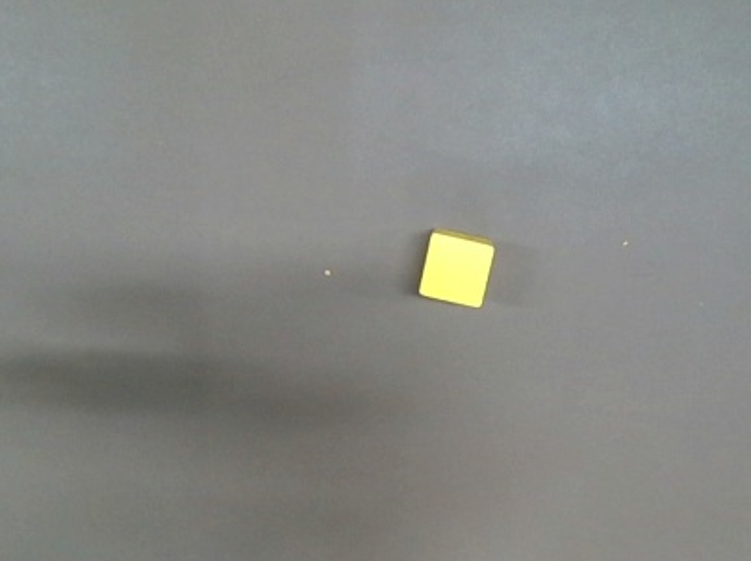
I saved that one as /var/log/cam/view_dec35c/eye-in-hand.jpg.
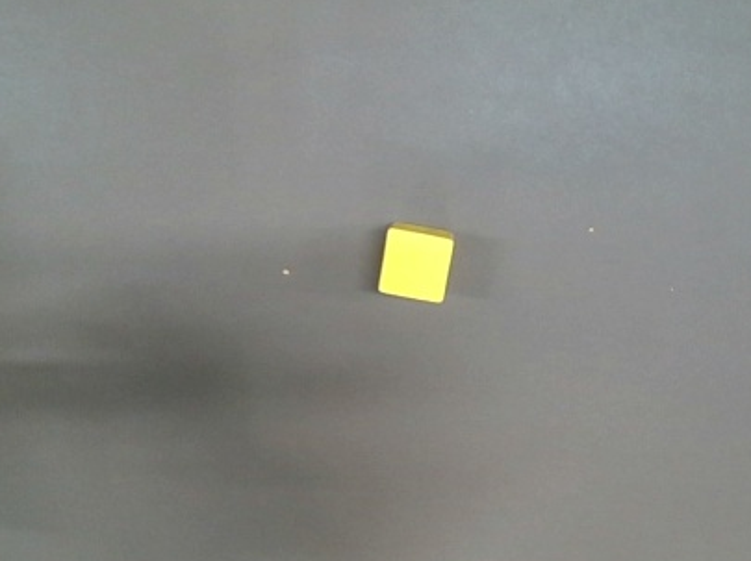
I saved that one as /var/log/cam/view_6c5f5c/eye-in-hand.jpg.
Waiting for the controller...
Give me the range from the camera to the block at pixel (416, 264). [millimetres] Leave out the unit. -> 530
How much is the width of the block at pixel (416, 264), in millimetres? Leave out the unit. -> 52
